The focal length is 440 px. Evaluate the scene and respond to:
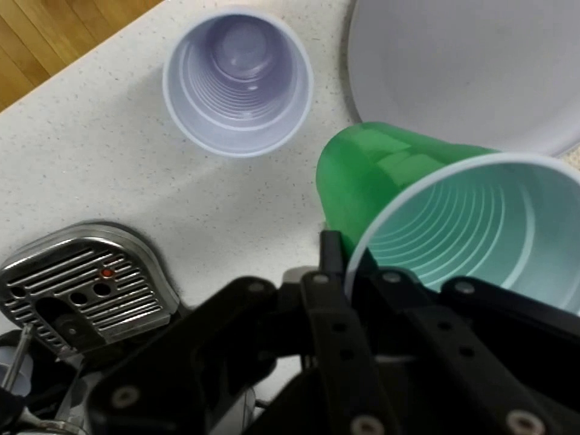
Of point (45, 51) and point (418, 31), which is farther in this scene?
point (45, 51)

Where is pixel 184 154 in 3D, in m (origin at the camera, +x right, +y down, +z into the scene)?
(-0.104, -0.062, 0.430)

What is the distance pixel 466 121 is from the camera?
42.5 centimetres

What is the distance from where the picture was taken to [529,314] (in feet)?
0.37

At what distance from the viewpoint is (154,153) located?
42.8 cm

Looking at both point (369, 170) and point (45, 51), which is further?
point (45, 51)

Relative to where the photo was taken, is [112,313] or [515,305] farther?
[112,313]

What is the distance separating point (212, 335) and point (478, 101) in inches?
15.33

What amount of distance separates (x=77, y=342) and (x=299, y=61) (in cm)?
41.7

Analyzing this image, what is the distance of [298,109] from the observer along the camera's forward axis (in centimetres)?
28.9

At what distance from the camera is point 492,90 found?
41.1 centimetres

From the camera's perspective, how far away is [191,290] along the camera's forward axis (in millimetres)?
523

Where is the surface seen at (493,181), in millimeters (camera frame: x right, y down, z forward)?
(86, -15, 195)

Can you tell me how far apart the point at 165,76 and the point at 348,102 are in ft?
0.65

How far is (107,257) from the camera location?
44.2 cm

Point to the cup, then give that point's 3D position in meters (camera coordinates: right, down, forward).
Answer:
(365, 174), at (0.028, -0.016, 0.167)

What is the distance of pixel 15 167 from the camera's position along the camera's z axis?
429mm

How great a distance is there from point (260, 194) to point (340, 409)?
390mm
